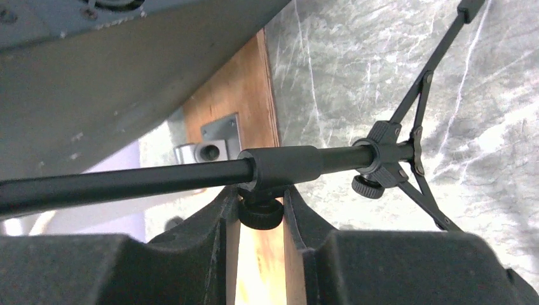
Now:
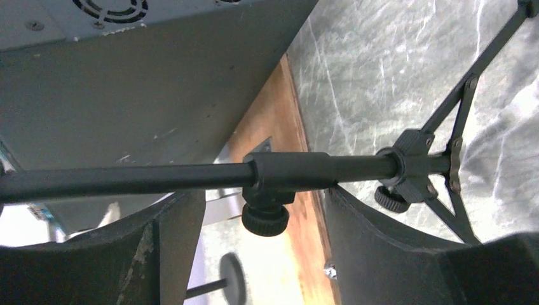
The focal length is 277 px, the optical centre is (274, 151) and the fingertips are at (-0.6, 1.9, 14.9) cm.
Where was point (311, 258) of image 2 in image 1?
[271, 236]
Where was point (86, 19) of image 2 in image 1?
[71, 5]
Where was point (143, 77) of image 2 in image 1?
[125, 63]
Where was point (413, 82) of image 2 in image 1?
[397, 95]
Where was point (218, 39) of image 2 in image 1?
[210, 21]
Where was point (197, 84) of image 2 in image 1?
[175, 62]
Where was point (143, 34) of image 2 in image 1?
[141, 24]
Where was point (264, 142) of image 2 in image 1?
[229, 116]
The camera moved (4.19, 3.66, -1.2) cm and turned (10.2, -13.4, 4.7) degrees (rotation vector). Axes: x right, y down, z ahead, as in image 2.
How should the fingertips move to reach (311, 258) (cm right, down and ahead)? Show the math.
In image 1: (271, 236)
Lens distortion: small
Corrected for the turn = (271, 236) rotated by (-10.2, 13.4, -4.7) degrees = (349, 295)
Disparity in x = 349 − 311 = 38 px
Pixels from centre = 349 − 274 = 75 px
Depth = (focal length × move right − pixels from centre × move ahead) / disparity = (277 × 4.19 − 75 × (-1.2)) / 38 = (1160.63 − (-90)) / 38 = 1250.63 / 38 = 32.9 cm
Right of the camera ≈ 4.4 cm
Down from the camera ≈ 12.9 cm
From the fingertips = (right, down, depth) − fingertips = (4.4, 12.9, 32.9) − (-0.6, 1.9, 14.9) = (5.0, 11.0, 18.0) cm
Is that point where the fingertips would close? no
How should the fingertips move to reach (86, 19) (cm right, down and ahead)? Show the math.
In image 1: (71, 5)
Lens distortion: small
Corrected for the turn = (71, 5) rotated by (-10.2, 13.4, -4.7) degrees = (159, 88)
Disparity in x = 159 − 86 = 73 px
Pixels from centre = 159 − 274 = -115 px
Depth = (focal length × move right − pixels from centre × move ahead) / disparity = (277 × 4.19 − (-115) × (-1.2)) / 73 = (1160.63 − 138) / 73 = 1022.63 / 73 = 14.0 cm
Right of the camera ≈ -9.7 cm
Down from the camera ≈ -6.8 cm
From the fingertips = (right, down, depth) − fingertips = (-9.7, -6.8, 14.0) − (-0.6, 1.9, 14.9) = (-9.1, -8.7, -0.9) cm
Is that point where the fingertips would close? no
